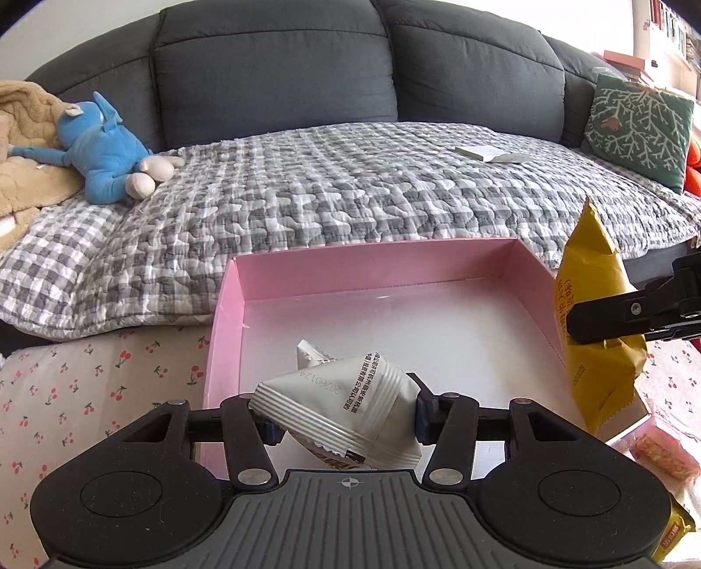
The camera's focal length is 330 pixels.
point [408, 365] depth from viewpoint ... 22 cm
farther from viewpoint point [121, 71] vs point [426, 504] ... point [121, 71]
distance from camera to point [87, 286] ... 25 cm
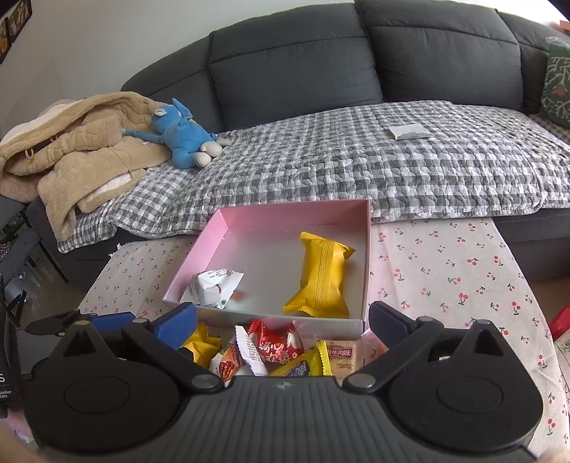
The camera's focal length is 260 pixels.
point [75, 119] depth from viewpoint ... 65 cm
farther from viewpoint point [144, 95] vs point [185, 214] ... point [144, 95]
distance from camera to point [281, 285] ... 34 cm
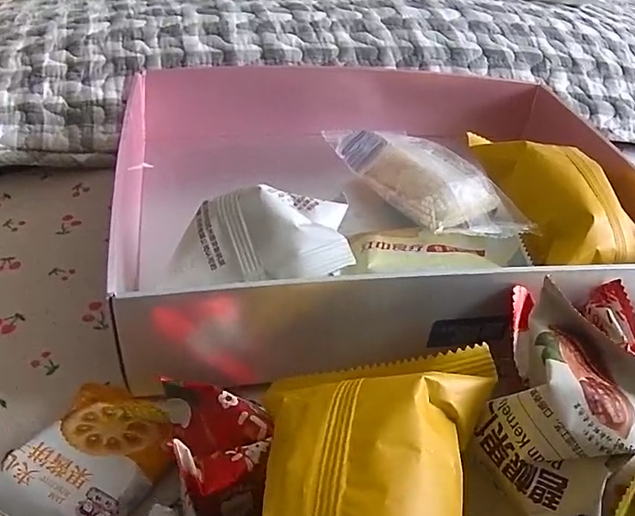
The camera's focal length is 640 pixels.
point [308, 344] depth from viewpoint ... 22 cm
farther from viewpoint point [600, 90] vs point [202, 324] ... point [600, 90]
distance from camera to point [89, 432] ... 19 cm
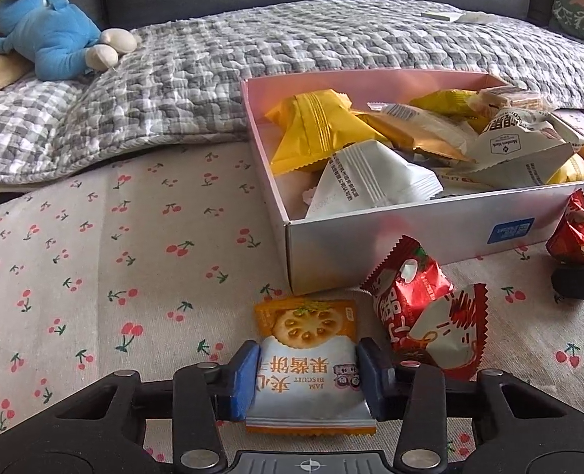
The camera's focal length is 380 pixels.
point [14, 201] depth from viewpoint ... 28 cm
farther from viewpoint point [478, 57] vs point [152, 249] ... point [478, 57]
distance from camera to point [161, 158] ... 30 cm
